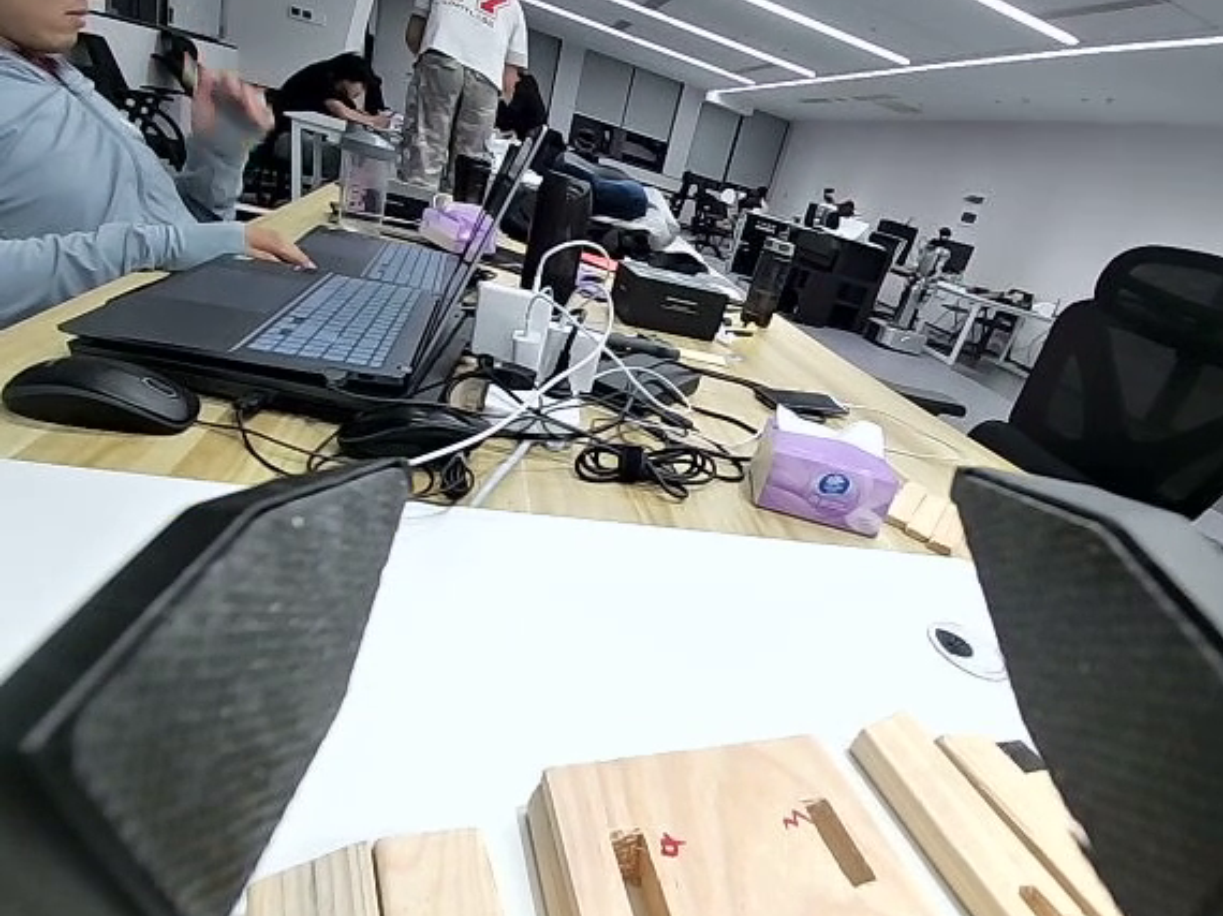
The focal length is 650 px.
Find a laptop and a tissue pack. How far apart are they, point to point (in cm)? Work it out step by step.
Laptop: pixel (365, 322), depth ≈ 69.9 cm
Tissue pack: pixel (812, 473), depth ≈ 61.4 cm
Difference across the image ≈ 49.0 cm
Depth difference = 69.9 - 61.4 = 8.5 cm
Total distance = √(difference across the image² + depth difference²) = √(49.0² + 8.5²) = 49.7 cm
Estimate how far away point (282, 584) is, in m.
0.066
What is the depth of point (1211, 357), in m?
1.165
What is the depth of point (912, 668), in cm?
45.2
